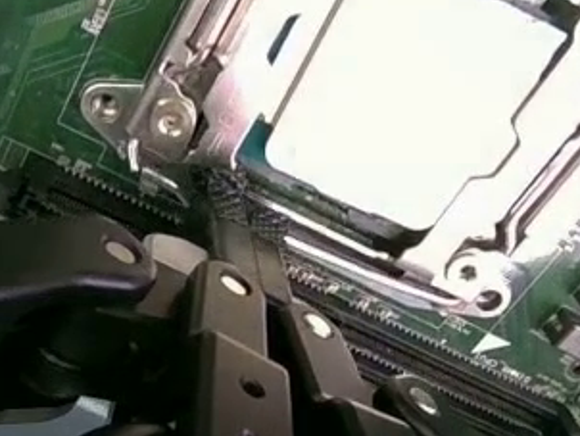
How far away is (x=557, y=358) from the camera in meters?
0.186

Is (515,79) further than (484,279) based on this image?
No

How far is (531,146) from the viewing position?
15.4 cm

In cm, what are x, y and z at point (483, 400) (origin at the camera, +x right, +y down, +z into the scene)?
(4.5, 4.3, 18.5)

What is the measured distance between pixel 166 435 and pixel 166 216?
79 mm

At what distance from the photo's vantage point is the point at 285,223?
157mm

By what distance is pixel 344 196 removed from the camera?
0.153 m

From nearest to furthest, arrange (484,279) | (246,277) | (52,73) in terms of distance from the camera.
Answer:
(246,277) < (52,73) < (484,279)

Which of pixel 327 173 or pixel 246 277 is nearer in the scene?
pixel 246 277

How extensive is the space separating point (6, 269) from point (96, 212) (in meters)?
0.062

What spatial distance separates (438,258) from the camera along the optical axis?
0.163 meters

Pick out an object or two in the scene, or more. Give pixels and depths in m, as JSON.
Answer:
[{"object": "closed cover", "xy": [481, 237], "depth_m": 0.167}, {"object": "cpu", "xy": [413, 64], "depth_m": 0.142}]

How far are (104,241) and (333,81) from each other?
0.056 meters

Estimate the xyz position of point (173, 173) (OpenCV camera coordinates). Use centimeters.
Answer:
(-2.3, -0.9, 15.1)

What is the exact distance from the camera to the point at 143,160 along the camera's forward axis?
0.149 metres

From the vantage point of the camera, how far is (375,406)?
0.119m

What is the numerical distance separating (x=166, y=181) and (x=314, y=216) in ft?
0.102

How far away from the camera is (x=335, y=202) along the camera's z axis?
0.518 ft
